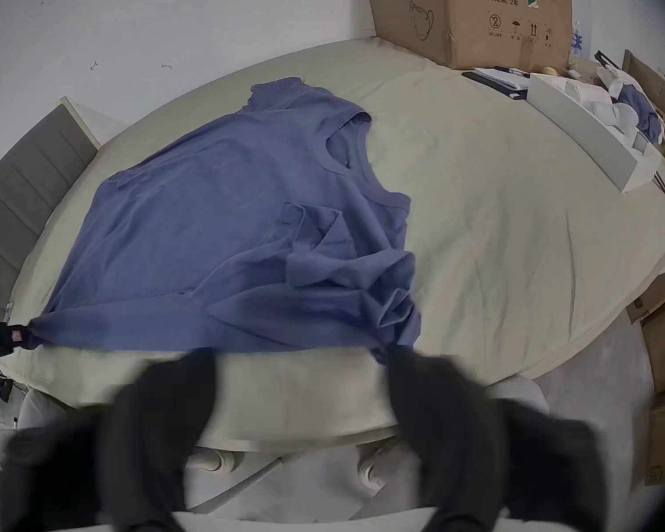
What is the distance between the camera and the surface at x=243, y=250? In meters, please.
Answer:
0.248 meters
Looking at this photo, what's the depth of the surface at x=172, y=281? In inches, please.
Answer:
9.6 inches
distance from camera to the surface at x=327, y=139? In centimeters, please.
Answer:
32.4 centimeters
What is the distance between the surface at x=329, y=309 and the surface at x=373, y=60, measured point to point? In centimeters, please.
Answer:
69.2 centimeters
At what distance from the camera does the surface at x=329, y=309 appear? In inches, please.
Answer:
7.5 inches
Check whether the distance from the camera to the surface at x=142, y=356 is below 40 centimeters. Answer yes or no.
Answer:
yes
